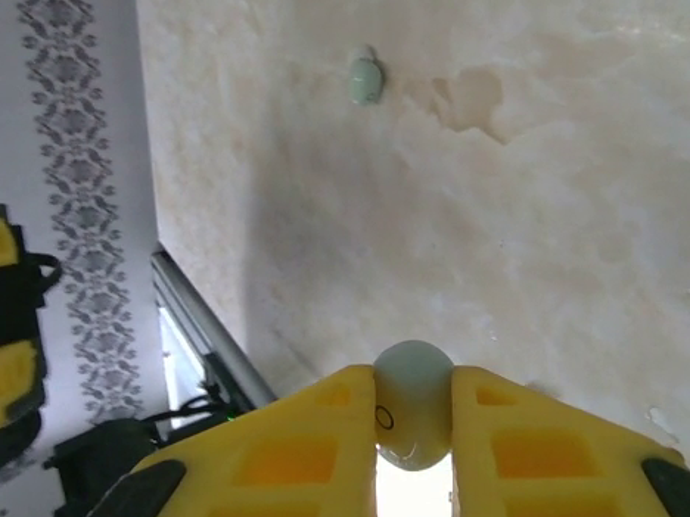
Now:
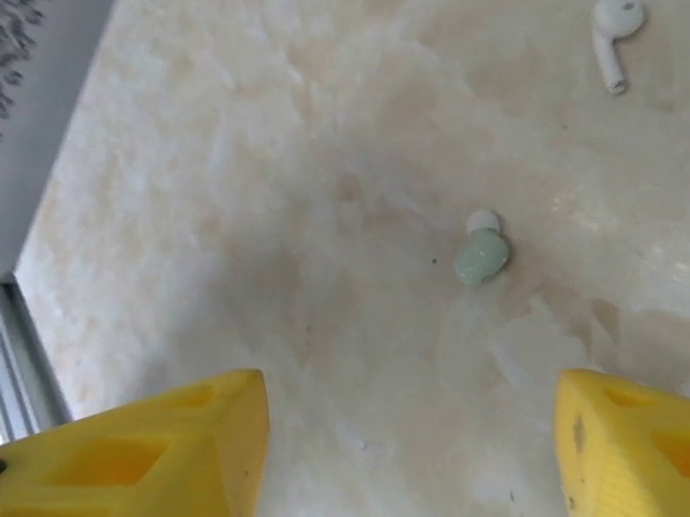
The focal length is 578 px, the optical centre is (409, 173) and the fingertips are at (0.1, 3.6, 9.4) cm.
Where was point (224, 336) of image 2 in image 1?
[272, 219]
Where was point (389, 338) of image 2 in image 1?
[346, 171]
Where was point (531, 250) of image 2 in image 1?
[394, 63]
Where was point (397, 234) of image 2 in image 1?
[328, 93]
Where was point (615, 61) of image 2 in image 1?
out of view
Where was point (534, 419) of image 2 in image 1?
[430, 187]
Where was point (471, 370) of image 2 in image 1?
[391, 170]
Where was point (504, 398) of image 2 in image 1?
[412, 181]
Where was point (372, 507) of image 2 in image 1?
[373, 295]
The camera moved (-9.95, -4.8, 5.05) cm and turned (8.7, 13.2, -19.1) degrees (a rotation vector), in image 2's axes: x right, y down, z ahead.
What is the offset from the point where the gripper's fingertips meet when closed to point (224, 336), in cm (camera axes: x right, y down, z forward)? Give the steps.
Match in image 1: (272, 219)
Lens distortion: small
With the camera's turn undone = (272, 219) rotated by (-8.7, -13.2, 19.1) degrees = (94, 239)
Parallax in x = 94 - 224 = -130 px
Pixels from centre = 94 - 409 = -315 px
Depth = (focal length * move right - pixels from centre * move ahead) / parallax = (578 * (-9.95) - (-315) * 5.05) / (-130) = (-5751.1 - (-1590.75)) / (-130) = -4160.35 / (-130) = 32.0 cm
Right of the camera = (x - centre x) * depth / focal length = (224 - 409) * 32.0 / 578 = -10.2 cm
Down from the camera = (y - centre y) * depth / focal length = (336 - 173) * 32.0 / 578 = 9.0 cm
Offset = (right, down, depth) - fingertips = (-10.2, 9.0, 32.0) - (0.1, 3.6, 9.4) = (-10.3, 5.4, 22.6) cm
Between the fingers? no
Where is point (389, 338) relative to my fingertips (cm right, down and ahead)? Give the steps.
Match in image 1: (346, 171)
Lens distortion: small
With the camera's turn undone = (346, 171) rotated by (-8.7, -13.2, 19.1) degrees = (196, 215)
Parallax in x = 196 - 389 = -193 px
Pixels from centre = 196 - 409 = -213 px
Depth = (focal length * move right - pixels from centre * move ahead) / parallax = (578 * (-9.95) - (-213) * 5.05) / (-193) = (-5751.1 - (-1075.65)) / (-193) = -4675.45 / (-193) = 24.2 cm
Right of the camera = (x - centre x) * depth / focal length = (389 - 409) * 24.2 / 578 = -0.8 cm
Down from the camera = (y - centre y) * depth / focal length = (338 - 173) * 24.2 / 578 = 6.9 cm
Offset = (right, down, depth) - fingertips = (-0.8, 6.9, 24.2) - (0.1, 3.6, 9.4) = (-0.9, 3.3, 14.8) cm
Between the fingers? no
